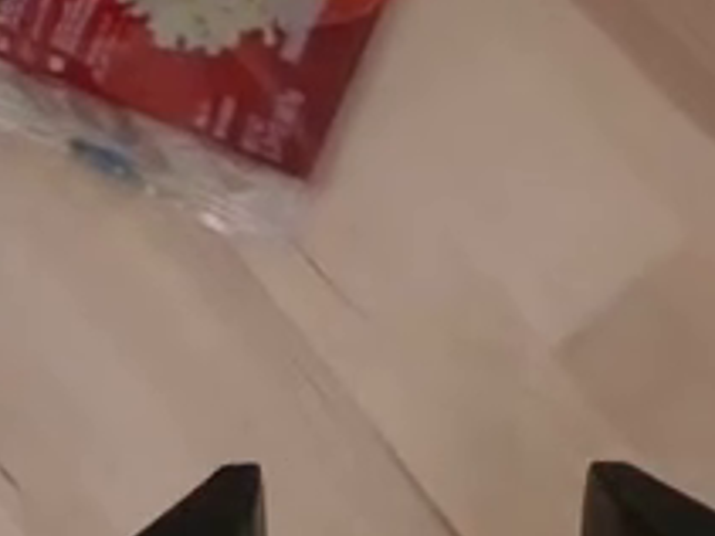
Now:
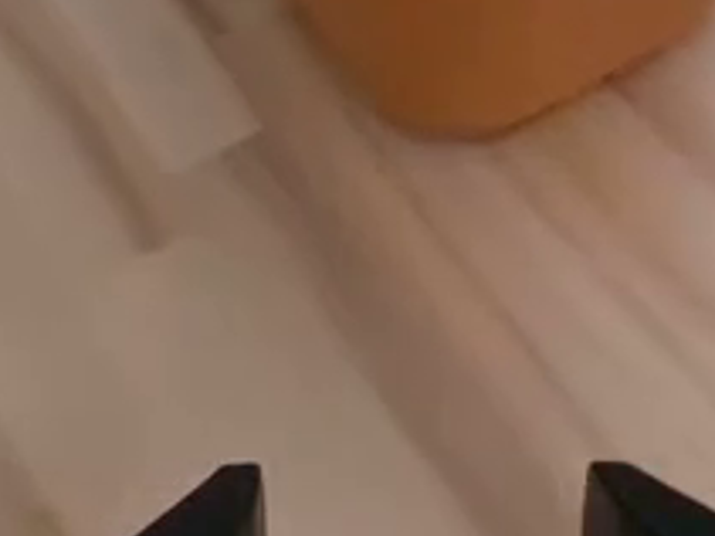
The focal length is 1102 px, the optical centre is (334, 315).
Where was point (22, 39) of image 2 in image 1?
out of view
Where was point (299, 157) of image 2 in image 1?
out of view
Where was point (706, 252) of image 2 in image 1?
out of view
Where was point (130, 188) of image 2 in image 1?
out of view
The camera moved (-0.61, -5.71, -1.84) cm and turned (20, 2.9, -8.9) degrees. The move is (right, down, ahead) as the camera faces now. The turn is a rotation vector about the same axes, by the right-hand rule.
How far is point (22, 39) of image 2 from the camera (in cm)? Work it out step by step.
Same point in image 1: out of view, so can't triangulate
Depth ~ 44.8 cm
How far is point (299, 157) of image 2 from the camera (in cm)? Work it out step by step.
Same point in image 1: out of view, so can't triangulate
Depth ~ 40.8 cm
